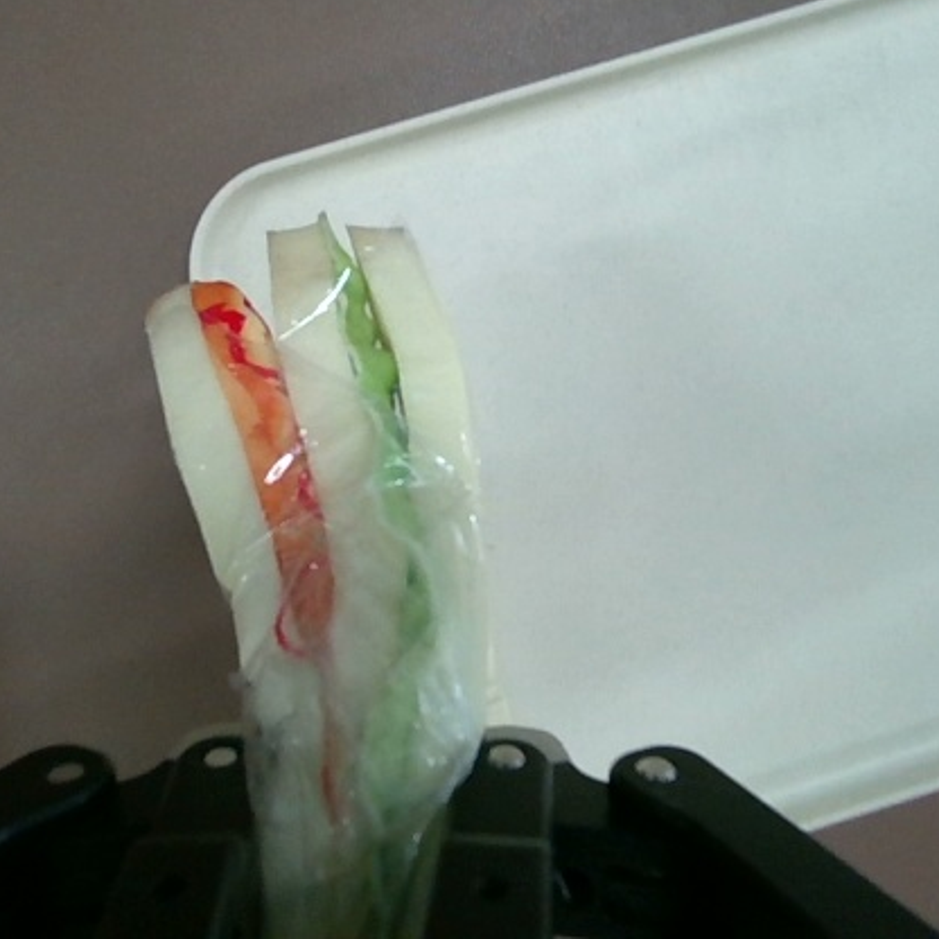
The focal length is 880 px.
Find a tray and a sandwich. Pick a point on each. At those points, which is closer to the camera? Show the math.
Tray: at (806, 398), depth ~ 29.7 cm
Sandwich: at (323, 533), depth ~ 12.9 cm
Depths: 12.9 < 29.7
Answer: sandwich
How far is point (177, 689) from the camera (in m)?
0.30
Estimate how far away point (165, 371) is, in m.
0.15
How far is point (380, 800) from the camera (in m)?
0.11
